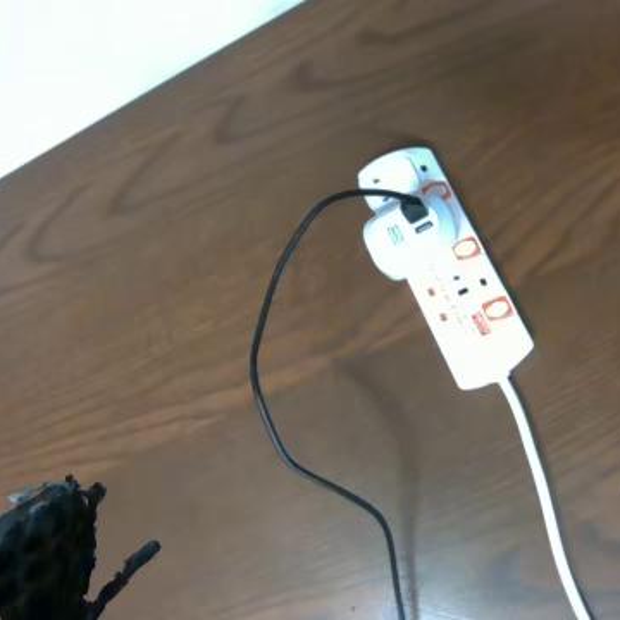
Q: Is 70 cm more than the distance from the fingertips to the white adapter at (426, 247)? Yes or no?
A: yes
